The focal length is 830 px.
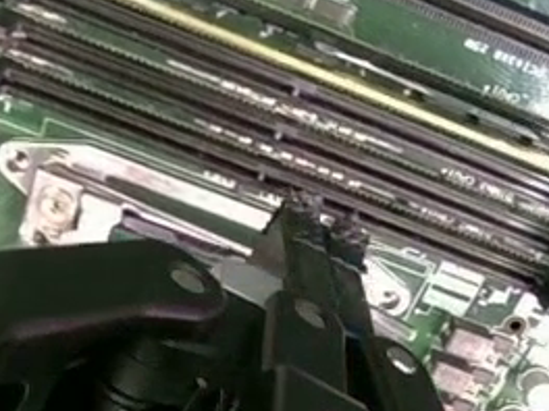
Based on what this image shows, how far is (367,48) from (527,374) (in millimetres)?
92

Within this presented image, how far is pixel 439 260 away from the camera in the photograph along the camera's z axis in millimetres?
198

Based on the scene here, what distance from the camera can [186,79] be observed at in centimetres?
18.1

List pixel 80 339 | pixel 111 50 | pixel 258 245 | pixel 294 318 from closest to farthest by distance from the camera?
1. pixel 80 339
2. pixel 294 318
3. pixel 258 245
4. pixel 111 50

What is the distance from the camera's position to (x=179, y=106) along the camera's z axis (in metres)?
0.182

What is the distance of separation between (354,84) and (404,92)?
0.51 inches

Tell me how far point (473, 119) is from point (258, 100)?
46mm

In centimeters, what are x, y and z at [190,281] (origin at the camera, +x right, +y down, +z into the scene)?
(-1.1, 1.0, 11.1)

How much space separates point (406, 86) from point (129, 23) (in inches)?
2.35

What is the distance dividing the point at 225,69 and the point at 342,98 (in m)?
0.026

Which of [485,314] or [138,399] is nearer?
[138,399]

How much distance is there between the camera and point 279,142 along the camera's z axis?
18.4 cm

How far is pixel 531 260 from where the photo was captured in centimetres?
19.4

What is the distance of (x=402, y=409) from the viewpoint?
0.108m

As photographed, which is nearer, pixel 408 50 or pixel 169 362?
pixel 169 362

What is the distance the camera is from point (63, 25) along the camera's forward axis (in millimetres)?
178

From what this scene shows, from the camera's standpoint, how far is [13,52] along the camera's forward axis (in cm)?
18.1

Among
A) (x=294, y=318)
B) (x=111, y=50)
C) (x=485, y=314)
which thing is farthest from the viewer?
(x=485, y=314)

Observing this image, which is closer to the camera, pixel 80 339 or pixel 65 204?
pixel 80 339

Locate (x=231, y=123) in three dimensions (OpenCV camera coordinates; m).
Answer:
(-0.009, -0.017, 0.183)

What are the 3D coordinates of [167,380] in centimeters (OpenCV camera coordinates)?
(-1.4, 2.3, 10.5)

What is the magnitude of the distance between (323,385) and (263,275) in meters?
0.038

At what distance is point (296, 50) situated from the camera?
0.574 ft
